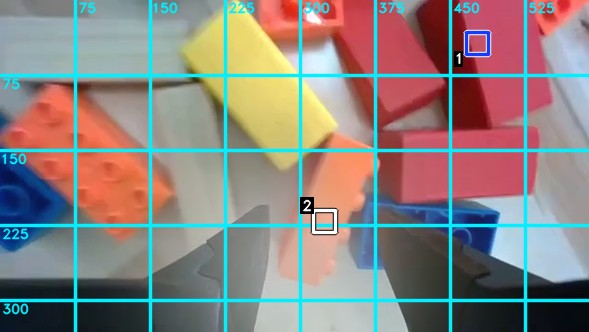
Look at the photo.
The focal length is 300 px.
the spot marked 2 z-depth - 12.3 cm.
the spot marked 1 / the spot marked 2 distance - 9.3 cm.
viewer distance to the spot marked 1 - 11.6 cm.
